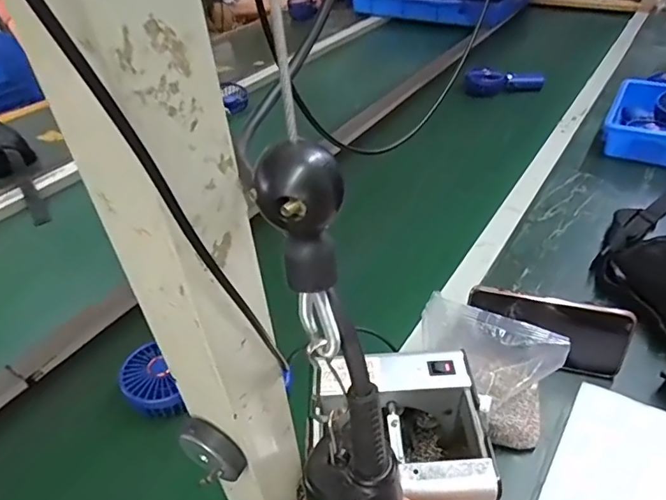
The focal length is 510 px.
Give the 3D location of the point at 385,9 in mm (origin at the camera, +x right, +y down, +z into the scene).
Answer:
(177, -785, 1734)

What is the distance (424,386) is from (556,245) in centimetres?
44.5

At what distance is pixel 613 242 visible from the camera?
685 millimetres

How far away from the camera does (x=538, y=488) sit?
454 millimetres

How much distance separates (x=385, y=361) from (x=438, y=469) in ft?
0.320

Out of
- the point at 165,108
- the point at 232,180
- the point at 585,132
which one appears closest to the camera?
the point at 165,108

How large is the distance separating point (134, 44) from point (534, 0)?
1.914m

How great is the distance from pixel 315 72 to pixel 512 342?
4.643 ft

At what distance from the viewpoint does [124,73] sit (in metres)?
0.155

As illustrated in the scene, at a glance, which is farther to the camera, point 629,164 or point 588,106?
point 588,106

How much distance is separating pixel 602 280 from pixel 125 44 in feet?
2.199

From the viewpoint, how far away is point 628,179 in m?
0.877

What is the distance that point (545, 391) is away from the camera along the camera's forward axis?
1.786 feet

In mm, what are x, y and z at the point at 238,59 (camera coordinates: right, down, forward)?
(-346, -701, 1976)

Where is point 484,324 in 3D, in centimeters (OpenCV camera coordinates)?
(14.6, 7.2, 47.6)

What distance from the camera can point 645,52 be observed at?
1.338 metres

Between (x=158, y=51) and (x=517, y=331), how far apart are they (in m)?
0.402

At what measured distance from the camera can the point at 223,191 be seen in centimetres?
20.4

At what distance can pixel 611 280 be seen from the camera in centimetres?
64.5

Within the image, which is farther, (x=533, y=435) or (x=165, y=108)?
(x=533, y=435)

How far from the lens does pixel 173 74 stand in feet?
0.555

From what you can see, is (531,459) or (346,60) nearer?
(531,459)

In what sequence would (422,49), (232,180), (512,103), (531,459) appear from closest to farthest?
(232,180) < (531,459) < (512,103) < (422,49)
